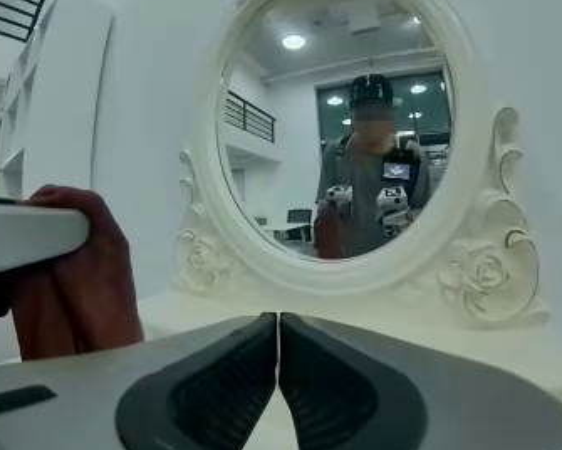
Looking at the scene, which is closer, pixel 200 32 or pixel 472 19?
pixel 472 19

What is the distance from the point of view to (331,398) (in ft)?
0.26

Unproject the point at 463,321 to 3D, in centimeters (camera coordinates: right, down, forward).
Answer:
(25.7, 14.3, 31.1)

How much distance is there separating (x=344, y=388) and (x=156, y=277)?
0.63 meters

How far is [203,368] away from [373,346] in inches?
2.18

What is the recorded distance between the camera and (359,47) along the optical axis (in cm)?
38.4

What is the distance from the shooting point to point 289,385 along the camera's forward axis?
0.10m

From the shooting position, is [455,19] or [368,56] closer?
[455,19]

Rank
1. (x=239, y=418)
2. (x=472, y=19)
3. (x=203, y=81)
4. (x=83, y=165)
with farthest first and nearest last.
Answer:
(x=83, y=165) → (x=203, y=81) → (x=472, y=19) → (x=239, y=418)

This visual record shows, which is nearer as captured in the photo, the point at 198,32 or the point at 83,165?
the point at 198,32

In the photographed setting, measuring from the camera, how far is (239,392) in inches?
3.31

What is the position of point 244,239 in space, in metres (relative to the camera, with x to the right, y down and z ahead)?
(-0.065, 0.026, 0.444)

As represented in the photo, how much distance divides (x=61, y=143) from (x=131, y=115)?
0.842 ft

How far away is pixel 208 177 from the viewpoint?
478mm

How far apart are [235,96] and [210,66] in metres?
0.12

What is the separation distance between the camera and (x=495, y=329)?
0.29 m

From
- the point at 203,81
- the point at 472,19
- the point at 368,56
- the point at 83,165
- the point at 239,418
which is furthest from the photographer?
the point at 83,165

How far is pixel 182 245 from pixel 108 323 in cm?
39.8

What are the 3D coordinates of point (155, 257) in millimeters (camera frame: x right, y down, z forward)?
(-315, 88, 603)

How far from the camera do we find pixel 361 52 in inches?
15.13

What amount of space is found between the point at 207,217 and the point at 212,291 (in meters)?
0.14

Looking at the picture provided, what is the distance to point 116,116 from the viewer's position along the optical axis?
670 millimetres

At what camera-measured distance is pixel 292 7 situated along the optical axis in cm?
41.7
